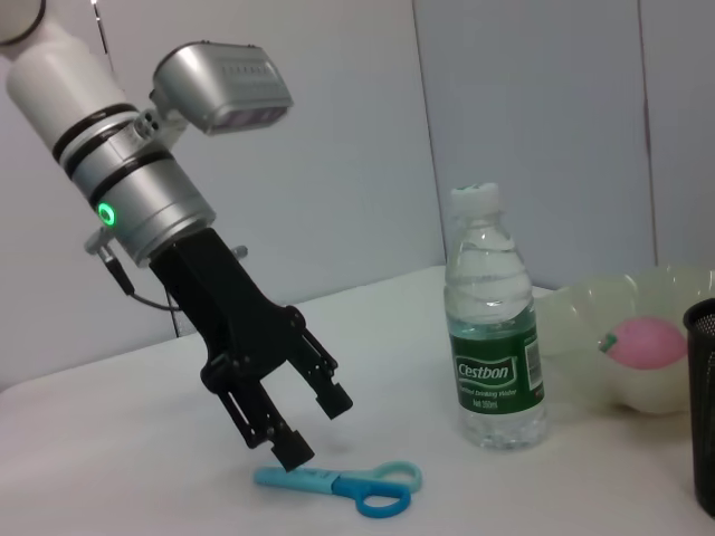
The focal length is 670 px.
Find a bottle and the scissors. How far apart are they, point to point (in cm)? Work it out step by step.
Bottle: at (487, 284), depth ≈ 43.4 cm
Scissors: at (353, 485), depth ≈ 43.5 cm
Difference in the image plane ≈ 15.5 cm
Depth difference = 43.5 − 43.4 = 0.1 cm
Distance = √(difference in the image plane² + depth difference²) = √(15.5² + 0.1²) = 15.5 cm
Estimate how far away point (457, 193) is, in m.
0.430
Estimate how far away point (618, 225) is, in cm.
66.9
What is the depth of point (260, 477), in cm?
46.9
